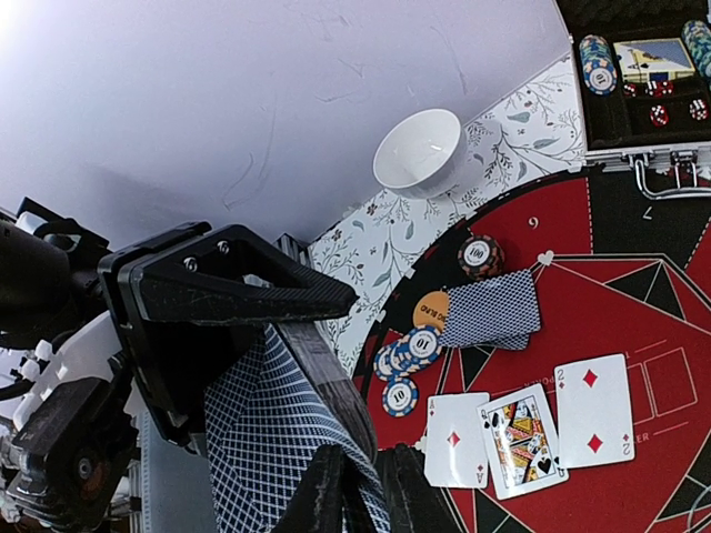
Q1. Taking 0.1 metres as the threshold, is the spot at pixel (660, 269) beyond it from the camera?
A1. yes

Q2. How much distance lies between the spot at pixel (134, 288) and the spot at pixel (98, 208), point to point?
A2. 0.513 metres

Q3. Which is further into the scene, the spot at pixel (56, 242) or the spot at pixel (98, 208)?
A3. the spot at pixel (98, 208)

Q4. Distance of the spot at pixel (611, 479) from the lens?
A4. 0.206 metres

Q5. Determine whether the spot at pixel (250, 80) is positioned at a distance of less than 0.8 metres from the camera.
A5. yes

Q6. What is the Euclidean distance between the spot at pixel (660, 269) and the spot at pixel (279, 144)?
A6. 0.480 metres

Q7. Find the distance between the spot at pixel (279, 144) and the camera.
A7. 0.508 metres

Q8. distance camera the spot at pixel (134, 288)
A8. 0.122 metres

